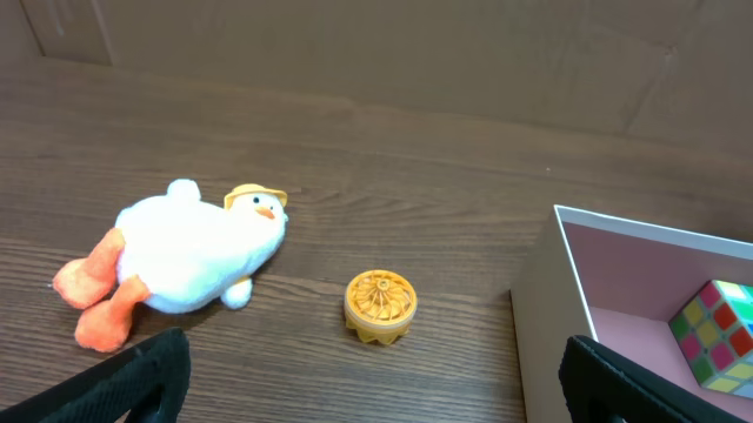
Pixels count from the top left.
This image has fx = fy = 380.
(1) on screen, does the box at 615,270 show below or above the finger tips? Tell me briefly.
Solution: In the frame, the box at 615,270 is above the finger tips.
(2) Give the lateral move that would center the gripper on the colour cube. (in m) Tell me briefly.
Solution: 0.240m right, more or less.
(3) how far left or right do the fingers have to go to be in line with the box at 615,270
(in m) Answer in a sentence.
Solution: It's 0.183m right.
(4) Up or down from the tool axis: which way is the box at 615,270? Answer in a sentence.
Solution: Move down.
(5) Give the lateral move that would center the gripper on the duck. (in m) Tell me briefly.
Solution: Estimate: 0.120m left.
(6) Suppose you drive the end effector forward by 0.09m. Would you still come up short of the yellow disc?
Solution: Yes
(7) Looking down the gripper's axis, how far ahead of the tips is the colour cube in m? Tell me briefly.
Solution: 0.137m more.
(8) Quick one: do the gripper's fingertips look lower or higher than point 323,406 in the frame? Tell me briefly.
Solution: The gripper's fingertips are higher in the frame.
